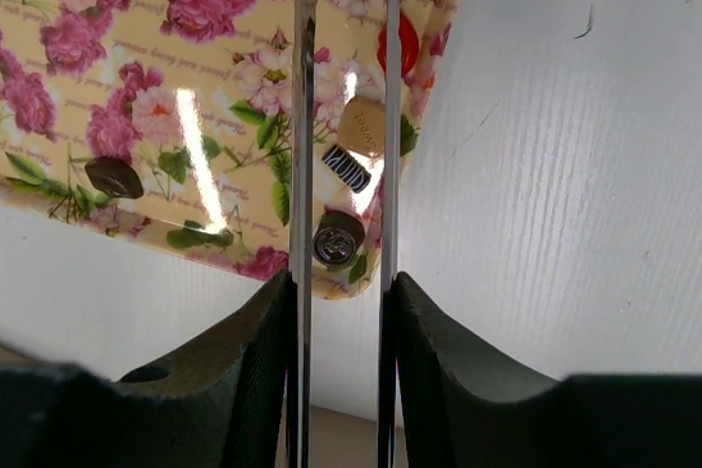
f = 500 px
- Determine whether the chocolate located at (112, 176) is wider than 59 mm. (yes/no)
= no
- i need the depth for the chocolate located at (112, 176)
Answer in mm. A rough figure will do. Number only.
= 267
